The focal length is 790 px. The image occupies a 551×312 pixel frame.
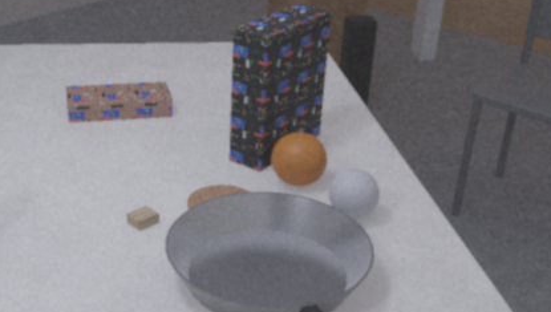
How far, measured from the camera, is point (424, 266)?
959 millimetres

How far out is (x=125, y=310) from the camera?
850 mm

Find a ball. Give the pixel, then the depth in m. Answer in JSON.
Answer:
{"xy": [355, 193], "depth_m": 1.008}

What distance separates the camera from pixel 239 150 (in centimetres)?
115.8

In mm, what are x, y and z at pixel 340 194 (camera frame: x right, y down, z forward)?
(84, 50, 1014)

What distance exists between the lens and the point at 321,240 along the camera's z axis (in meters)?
0.981

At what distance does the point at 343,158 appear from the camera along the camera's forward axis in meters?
1.205

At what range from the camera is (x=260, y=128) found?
1.119 meters

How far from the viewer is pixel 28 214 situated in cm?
101.2

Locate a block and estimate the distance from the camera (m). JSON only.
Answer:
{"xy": [142, 218], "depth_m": 0.990}

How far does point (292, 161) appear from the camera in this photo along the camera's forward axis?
1.077m
